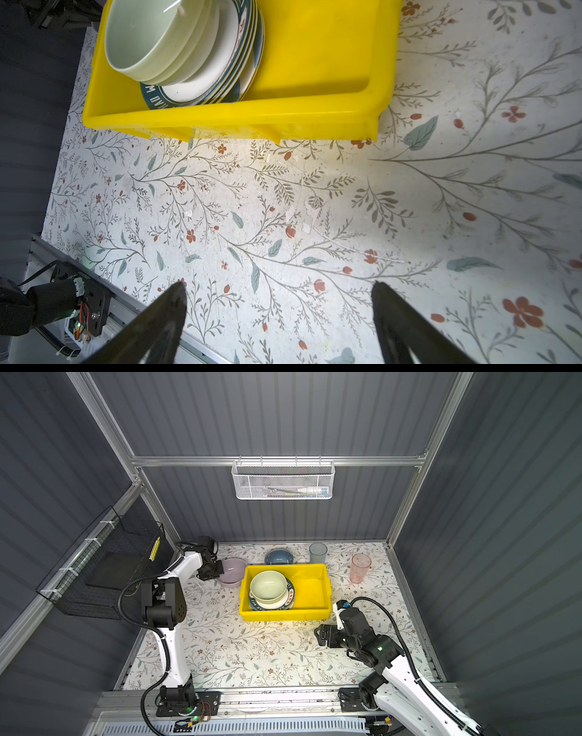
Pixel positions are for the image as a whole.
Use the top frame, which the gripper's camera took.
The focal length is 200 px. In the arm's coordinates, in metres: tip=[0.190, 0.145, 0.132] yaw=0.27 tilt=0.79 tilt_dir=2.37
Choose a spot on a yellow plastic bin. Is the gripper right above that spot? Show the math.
Yellow plastic bin: pixel (315, 63)
Spot straight below the gripper: (333, 254)
Error right in the picture ≈ -0.009 m
Error up in the picture ≈ 0.193 m
Picture right, in the arm's axes = (cos(yaw), sin(yaw)) = (cos(0.27), sin(0.27)) = (0.964, 0.267)
Picture up, in the arm's axes = (-sin(yaw), cos(yaw)) = (-0.267, 0.964)
Move = error right * picture right + error up * picture up = -0.009 * (0.964, 0.267) + 0.193 * (-0.267, 0.964) = (-0.060, 0.184) m
Goal = tip + move = (0.190, 0.145) + (-0.060, 0.184) = (0.130, 0.329) m
Distance to move = sqrt((-0.060)^2 + 0.184^2) = 0.194 m
Lined up (within 0.02 m)? 0.194 >= 0.02, so no
